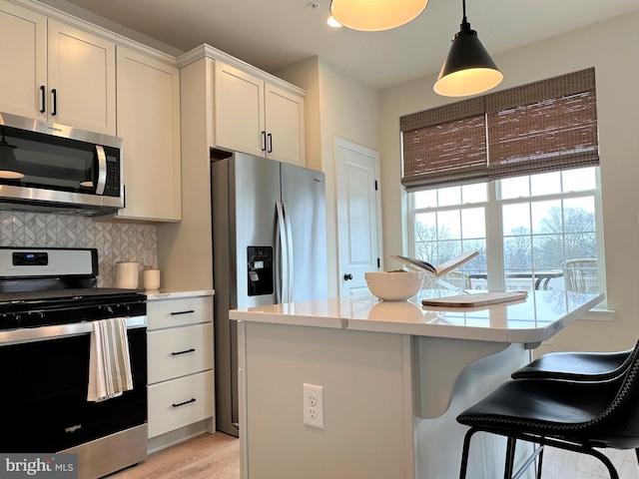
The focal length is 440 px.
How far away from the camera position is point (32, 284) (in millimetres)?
2408

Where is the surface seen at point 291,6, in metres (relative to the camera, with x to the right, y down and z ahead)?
(-0.18, -1.51, 2.88)

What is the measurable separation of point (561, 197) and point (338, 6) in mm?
2569

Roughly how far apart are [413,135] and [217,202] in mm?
2158

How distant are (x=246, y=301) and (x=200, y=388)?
0.58 meters

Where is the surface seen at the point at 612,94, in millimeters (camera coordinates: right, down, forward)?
(2052, -1017, 3113)

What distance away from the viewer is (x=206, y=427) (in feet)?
9.00

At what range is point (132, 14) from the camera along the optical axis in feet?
9.52

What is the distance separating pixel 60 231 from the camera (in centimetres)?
262

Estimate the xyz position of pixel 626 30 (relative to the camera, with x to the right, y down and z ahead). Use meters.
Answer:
(2.12, -1.45, 3.07)

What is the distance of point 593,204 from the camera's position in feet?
10.7

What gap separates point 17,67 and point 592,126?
3626 millimetres

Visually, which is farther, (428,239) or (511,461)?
(428,239)

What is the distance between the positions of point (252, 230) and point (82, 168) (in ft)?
3.27

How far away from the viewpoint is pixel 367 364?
1.14 m

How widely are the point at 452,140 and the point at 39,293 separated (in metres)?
3.28

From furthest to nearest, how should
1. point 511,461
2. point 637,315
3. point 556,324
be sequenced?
point 637,315, point 511,461, point 556,324

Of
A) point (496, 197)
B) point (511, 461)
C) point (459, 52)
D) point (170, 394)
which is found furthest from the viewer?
point (496, 197)

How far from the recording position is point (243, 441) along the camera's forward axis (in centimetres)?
141

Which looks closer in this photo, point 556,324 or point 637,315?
point 556,324

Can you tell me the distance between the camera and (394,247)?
420 cm

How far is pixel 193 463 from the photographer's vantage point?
2.29 m

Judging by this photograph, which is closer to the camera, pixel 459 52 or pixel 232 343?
pixel 459 52
